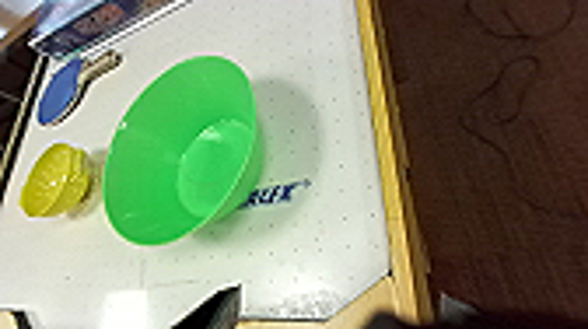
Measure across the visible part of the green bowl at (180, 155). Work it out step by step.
True span ≈ 16.7 cm
Opposite edges: (148, 90), (212, 218)
Apparent span = √((212 − 148)² + (218 − 90)²) = 143 px
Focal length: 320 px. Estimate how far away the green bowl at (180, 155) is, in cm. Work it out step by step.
Distance from the camera = focal length × true span / apparent span = 320 × 16.7 / 143 = 37.4 cm
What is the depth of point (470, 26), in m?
1.086
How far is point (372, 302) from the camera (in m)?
0.234
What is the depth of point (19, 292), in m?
0.455
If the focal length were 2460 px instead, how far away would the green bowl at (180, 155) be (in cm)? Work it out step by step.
Distance from the camera = focal length × true span / apparent span = 2460 × 16.7 / 143 = 287.3 cm
